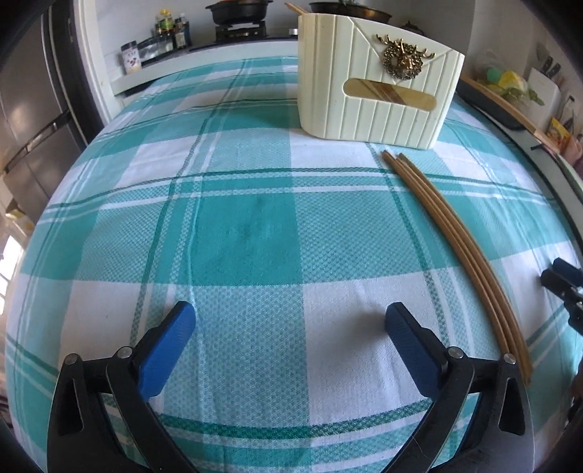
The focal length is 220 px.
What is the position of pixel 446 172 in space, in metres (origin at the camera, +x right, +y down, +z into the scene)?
(0.166, -0.073, 0.188)

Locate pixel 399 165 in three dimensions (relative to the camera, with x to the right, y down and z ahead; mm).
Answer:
(100, -69, 180)

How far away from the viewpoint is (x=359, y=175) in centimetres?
17.4

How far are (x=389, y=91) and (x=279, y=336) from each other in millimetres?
213

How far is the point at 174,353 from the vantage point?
8.1 centimetres

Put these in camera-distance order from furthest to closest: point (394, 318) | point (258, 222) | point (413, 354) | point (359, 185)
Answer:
1. point (359, 185)
2. point (258, 222)
3. point (394, 318)
4. point (413, 354)

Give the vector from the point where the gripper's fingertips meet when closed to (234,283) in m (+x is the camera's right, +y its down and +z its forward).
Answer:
(-0.031, -0.011, -0.009)

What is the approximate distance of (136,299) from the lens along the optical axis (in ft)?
0.367

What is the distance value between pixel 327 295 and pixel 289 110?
9.23 inches

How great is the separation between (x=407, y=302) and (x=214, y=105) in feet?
1.073

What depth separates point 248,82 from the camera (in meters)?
0.330

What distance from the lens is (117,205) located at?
15.7 centimetres

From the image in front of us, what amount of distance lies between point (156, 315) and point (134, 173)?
15.7 cm

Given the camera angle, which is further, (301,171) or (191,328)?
(301,171)

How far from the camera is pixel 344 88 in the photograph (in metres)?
0.160

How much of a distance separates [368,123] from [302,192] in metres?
0.106

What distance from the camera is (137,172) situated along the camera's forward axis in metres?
0.183

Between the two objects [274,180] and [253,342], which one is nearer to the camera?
[253,342]

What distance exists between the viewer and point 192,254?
0.131m

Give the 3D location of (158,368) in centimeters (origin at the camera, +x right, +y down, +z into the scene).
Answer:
(-5.1, 4.9, 6.6)

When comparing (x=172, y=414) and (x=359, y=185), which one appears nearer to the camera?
(x=172, y=414)

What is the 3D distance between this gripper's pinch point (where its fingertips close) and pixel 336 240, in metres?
0.046

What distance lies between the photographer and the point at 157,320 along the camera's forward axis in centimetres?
10.6

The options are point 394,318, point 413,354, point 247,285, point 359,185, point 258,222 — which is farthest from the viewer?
point 359,185

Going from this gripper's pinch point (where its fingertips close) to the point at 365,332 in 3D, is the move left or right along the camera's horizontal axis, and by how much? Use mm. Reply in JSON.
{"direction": "right", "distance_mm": 40}

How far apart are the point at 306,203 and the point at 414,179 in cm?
10.1

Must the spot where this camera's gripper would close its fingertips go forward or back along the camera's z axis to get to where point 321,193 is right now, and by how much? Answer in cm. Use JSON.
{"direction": "forward", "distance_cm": 3.2}
